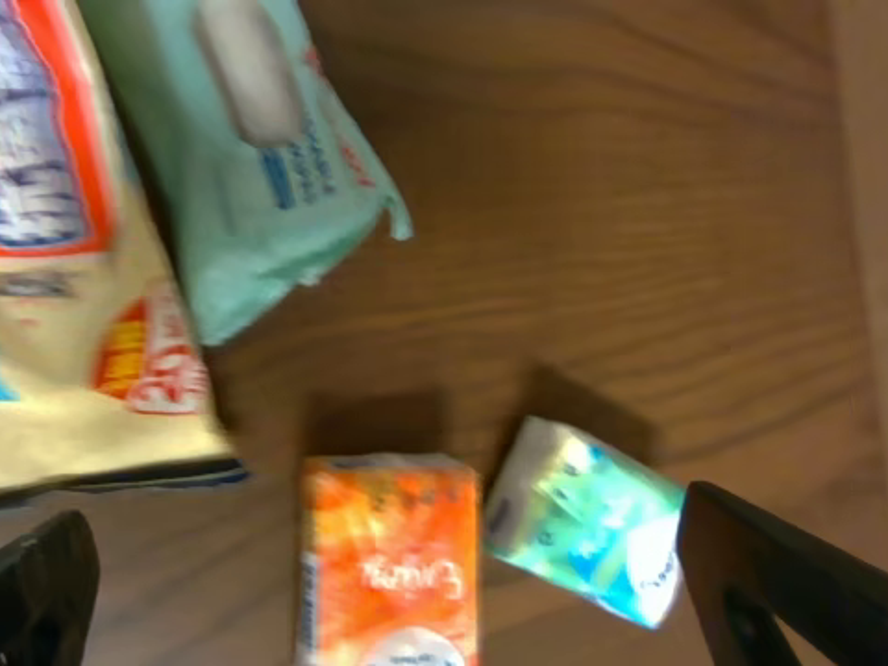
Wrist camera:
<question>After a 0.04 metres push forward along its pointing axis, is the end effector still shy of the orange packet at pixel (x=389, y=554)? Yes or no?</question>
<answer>Yes</answer>
